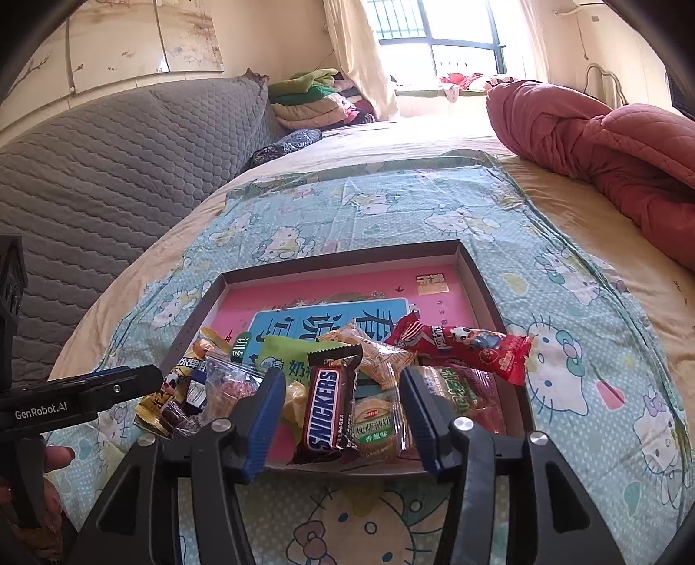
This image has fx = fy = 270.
Q1. Need depth of pixel [309, 506] from the camera.
(a) 6.7cm (b) 13.6cm
A1. (b)

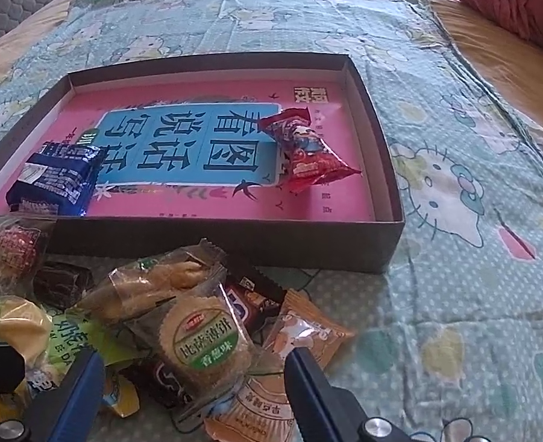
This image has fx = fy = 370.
Q2. Need depth of pixel [435, 357] from the camera.
(a) 16.3cm (b) 11.5cm
A2. (a)

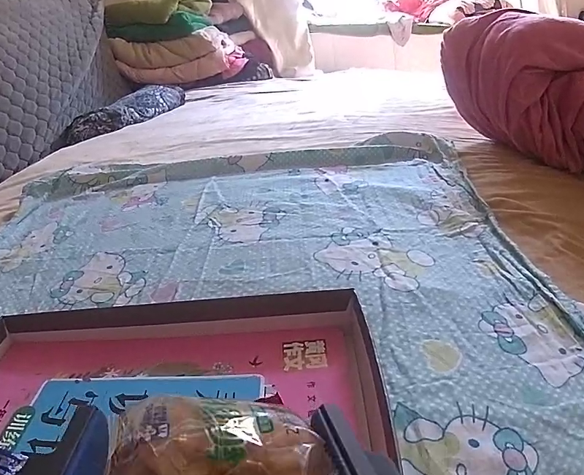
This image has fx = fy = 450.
Q3. Need depth of pixel [506, 248] from the camera.
(a) 20.0cm (b) 4.1cm (c) 43.9cm (d) 9.1cm
A3. (c)

